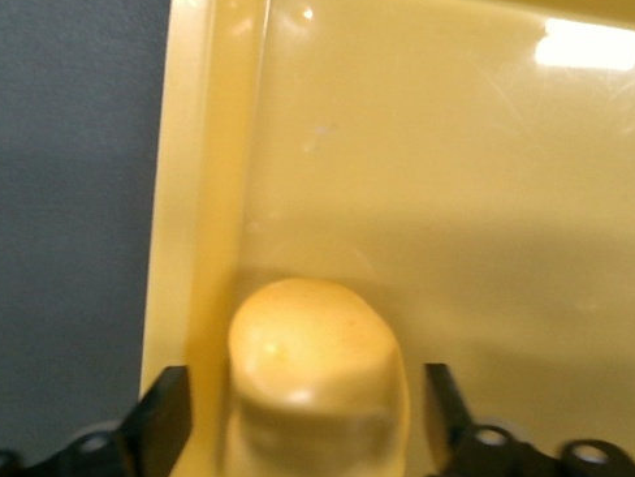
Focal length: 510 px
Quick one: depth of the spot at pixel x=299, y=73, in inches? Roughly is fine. Roughly 7 inches
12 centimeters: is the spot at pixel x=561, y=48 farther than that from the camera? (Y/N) Y
